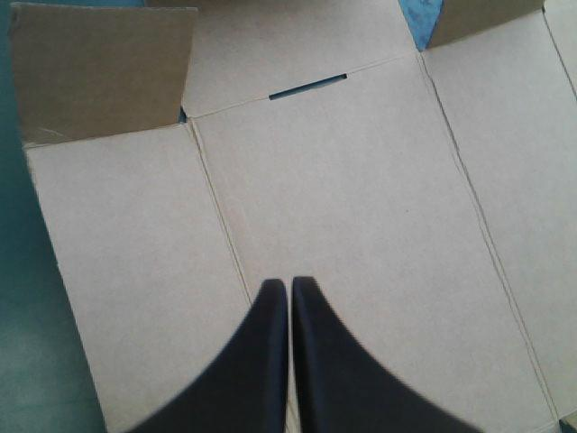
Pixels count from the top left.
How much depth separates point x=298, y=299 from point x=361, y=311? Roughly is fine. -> about 8 inches
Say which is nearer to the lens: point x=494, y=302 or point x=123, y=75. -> point x=123, y=75
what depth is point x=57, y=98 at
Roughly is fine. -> about 10 inches
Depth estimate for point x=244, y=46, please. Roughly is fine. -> about 13 inches
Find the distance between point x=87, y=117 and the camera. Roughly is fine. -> about 11 inches
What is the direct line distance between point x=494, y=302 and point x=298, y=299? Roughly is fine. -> about 11 inches
